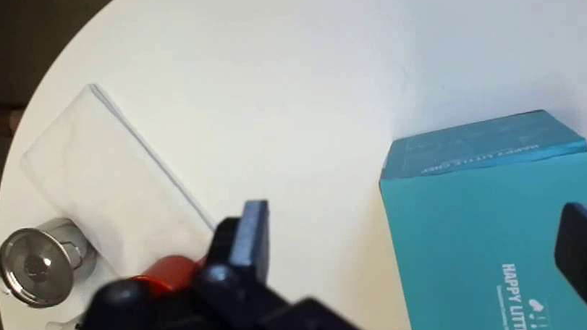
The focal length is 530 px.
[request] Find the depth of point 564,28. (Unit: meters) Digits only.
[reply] 0.508
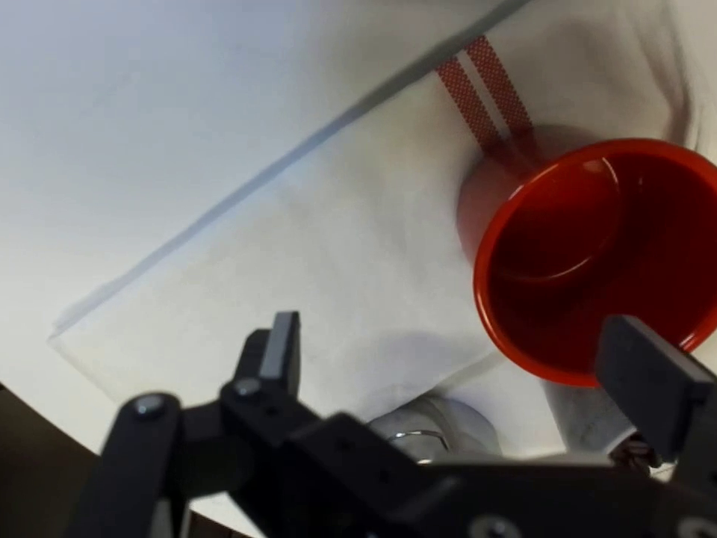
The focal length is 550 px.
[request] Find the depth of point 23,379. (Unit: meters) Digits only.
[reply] 0.320
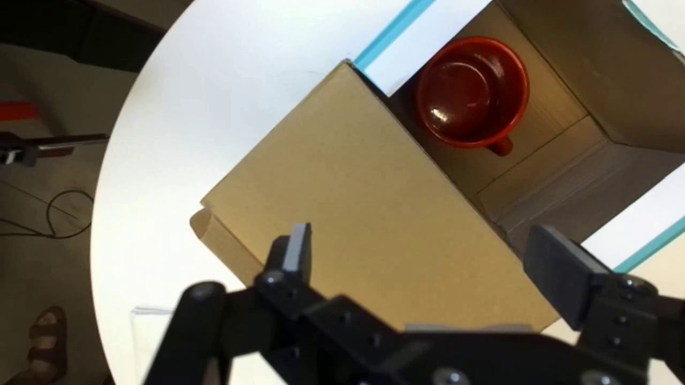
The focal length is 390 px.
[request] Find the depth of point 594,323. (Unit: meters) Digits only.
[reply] 0.091
